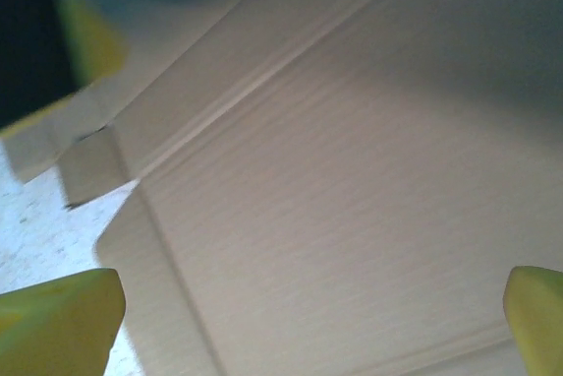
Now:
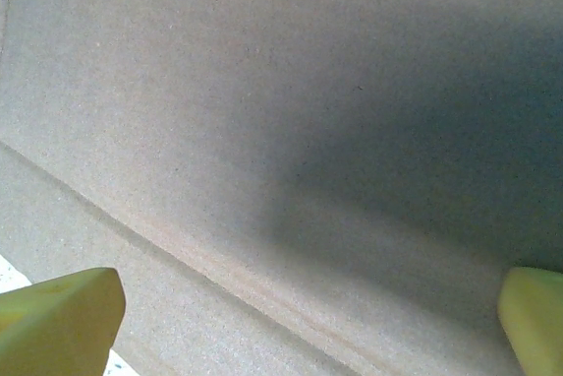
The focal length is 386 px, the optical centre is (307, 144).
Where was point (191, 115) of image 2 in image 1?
[242, 261]
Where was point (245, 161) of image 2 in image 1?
[276, 291]
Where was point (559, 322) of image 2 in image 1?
on the gripper
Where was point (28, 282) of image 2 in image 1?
[131, 355]
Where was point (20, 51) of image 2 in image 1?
[126, 205]
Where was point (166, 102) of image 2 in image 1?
[227, 252]
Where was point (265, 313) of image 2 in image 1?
out of view
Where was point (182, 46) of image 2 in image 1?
[236, 221]
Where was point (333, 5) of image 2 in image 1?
[322, 213]
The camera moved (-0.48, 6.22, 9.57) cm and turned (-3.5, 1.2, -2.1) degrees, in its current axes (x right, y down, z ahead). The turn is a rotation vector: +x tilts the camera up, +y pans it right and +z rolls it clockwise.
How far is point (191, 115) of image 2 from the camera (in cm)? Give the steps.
Match in image 1: (242, 261)
Lens distortion: small
With the camera's turn undone = (242, 261) rotated by (3.5, -1.2, 2.1) degrees = (231, 234)
Disparity in y = 234 - 115 = 119 px
Pixels from centre = 234 - 144 = 90 px
Depth = (focal length × move down - pixels from centre × move ahead) / disparity = (386 × 6.22 - 90 × 9.57) / 119 = (2400.92 - 861.3) / 119 = 1539.62 / 119 = 12.9 cm
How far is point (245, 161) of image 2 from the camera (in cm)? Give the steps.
Match in image 1: (276, 291)
Lens distortion: small
With the camera's turn undone = (276, 291) rotated by (3.5, -1.2, 2.1) degrees = (264, 264)
Disparity in y = 264 - 161 = 103 px
Pixels from centre = 264 - 144 = 120 px
Depth = (focal length × move down - pixels from centre × move ahead) / disparity = (386 × 6.22 - 120 × 9.57) / 103 = (2400.92 - 1148.4) / 103 = 1252.52 / 103 = 12.2 cm
